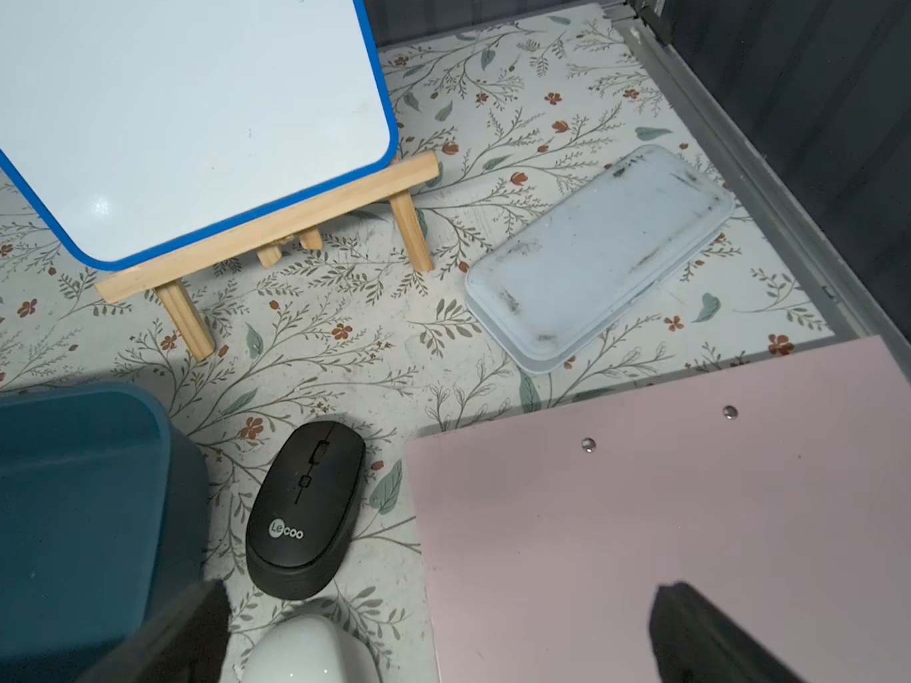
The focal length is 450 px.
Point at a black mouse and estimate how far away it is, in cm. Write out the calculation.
Position in the image: (306, 506)
Edges: (258, 493), (354, 525)
Size in pixels = √((354 − 258)² + (525 − 493)²) = 101 px
Real size ≈ 6.0 cm
Distance from the camera = focal length × real size / size in pixels = 450 × 6.0 / 101 = 26.7 cm
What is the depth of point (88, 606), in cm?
27.2
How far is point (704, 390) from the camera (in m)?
0.280
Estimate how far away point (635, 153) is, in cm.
36.0
